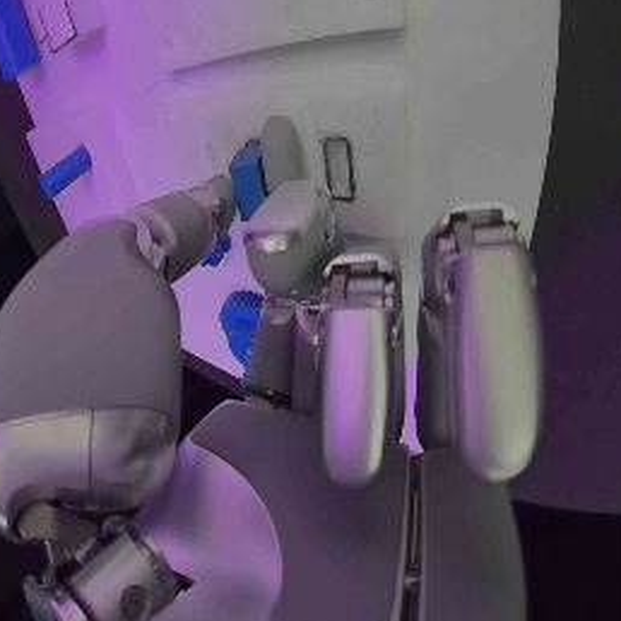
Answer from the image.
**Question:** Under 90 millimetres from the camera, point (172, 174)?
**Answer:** nope

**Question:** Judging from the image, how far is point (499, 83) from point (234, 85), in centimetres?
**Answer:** 11 centimetres

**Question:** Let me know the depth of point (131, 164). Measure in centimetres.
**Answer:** 18 centimetres

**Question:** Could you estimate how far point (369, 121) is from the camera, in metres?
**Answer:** 0.11 metres

